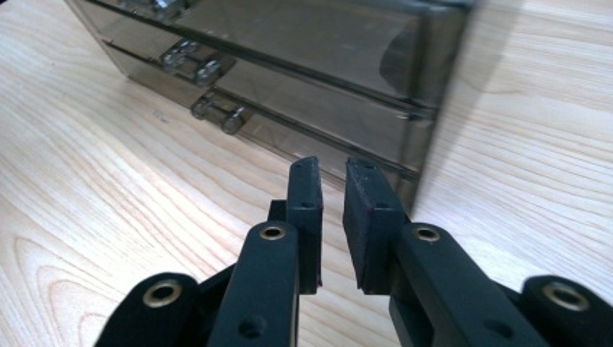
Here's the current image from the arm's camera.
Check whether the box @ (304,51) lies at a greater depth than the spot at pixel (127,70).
Nope.
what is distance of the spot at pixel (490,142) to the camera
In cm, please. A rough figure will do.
Approximately 16 cm.
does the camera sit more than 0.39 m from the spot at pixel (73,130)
Nope.
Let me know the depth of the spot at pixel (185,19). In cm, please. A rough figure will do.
Approximately 13 cm.
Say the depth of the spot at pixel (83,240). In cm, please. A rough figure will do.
Approximately 17 cm.
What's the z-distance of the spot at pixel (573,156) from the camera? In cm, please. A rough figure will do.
Approximately 15 cm.
